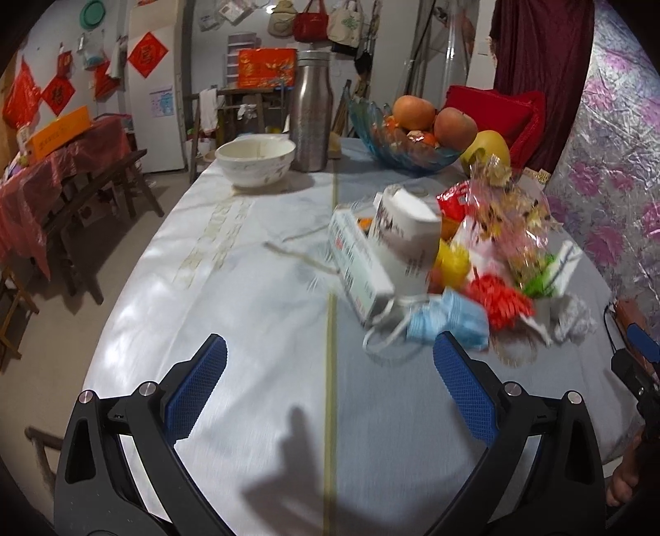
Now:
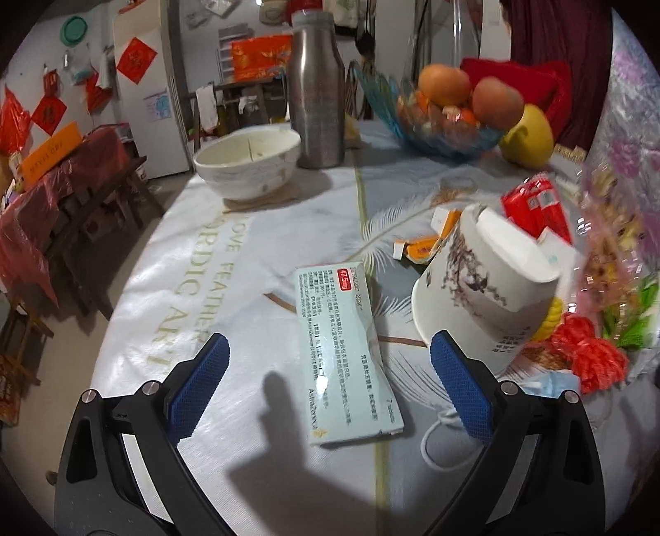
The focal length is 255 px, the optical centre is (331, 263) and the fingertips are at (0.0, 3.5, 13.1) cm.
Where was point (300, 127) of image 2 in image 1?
[296, 138]
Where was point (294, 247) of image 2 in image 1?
[284, 220]
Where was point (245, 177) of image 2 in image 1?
[253, 169]
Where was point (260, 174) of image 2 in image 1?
[264, 169]
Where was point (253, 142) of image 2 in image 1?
[260, 145]
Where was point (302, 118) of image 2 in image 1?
[298, 132]
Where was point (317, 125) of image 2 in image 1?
[308, 138]
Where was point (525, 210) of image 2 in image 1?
[456, 205]
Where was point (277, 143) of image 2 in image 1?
[277, 148]
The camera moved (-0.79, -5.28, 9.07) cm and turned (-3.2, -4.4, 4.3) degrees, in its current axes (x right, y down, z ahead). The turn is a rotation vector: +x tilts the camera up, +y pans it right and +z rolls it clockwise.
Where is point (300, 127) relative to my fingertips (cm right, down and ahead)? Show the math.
In image 1: (296, 138)
Lens distortion: too large to triangulate
Depth ≈ 28.4 cm
Right of the camera ≈ -3.8 cm
Down from the camera ≈ -17.0 cm
Offset = (right, down, depth) − fingertips = (-3.8, -17.0, 28.4) − (0.0, 3.5, 13.1) = (-3.8, -20.5, 15.3) cm
Between the fingers? no
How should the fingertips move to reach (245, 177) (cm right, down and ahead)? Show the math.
In image 1: (253, 169)
Lens distortion: too large to triangulate
Depth ≈ 21.7 cm
Right of the camera ≈ -7.9 cm
Down from the camera ≈ -8.0 cm
Offset = (right, down, depth) − fingertips = (-7.9, -8.0, 21.7) − (0.0, 3.5, 13.1) = (-7.9, -11.5, 8.6) cm
Between the fingers? no
